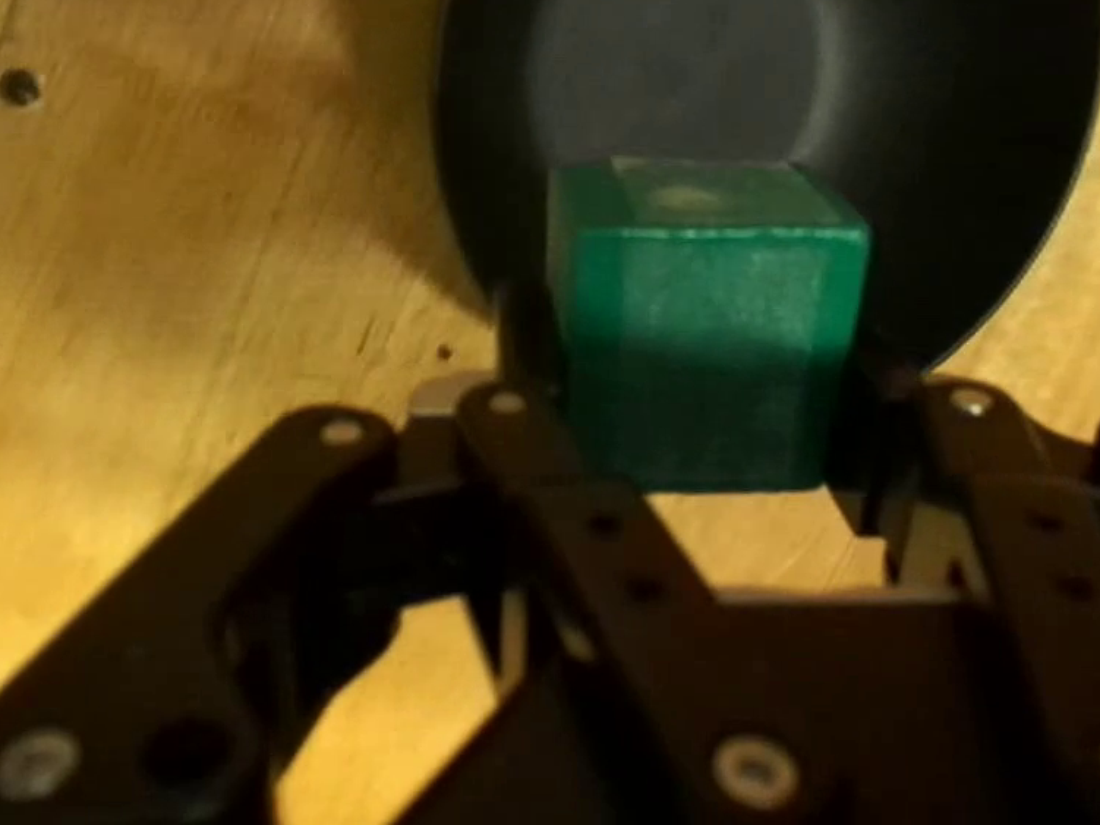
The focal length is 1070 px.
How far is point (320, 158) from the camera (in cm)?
29.5
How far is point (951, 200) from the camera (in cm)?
30.4
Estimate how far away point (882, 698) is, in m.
0.086
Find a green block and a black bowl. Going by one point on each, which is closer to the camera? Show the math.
Green block: pixel (716, 314), depth ≈ 14.2 cm
Black bowl: pixel (951, 65), depth ≈ 30.0 cm
Compare the depths: 14.2 < 30.0
Closer: green block
